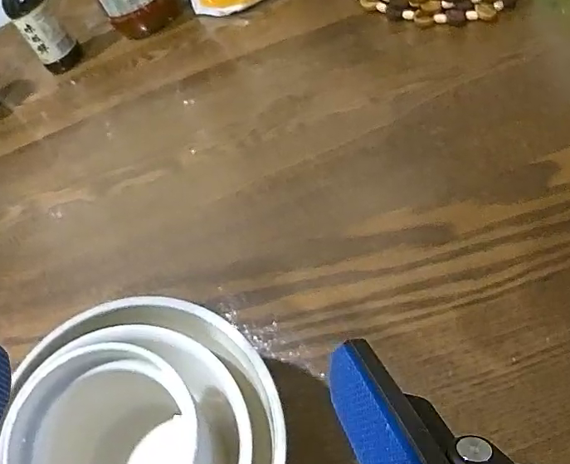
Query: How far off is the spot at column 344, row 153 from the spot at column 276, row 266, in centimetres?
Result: 8cm.
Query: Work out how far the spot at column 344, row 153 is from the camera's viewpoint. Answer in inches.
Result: 12in.
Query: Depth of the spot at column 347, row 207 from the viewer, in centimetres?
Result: 29cm.
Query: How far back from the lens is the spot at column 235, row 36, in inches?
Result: 17in.
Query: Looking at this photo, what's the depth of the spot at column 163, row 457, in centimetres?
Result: 22cm.
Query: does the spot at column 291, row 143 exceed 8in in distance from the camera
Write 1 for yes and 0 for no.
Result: 1
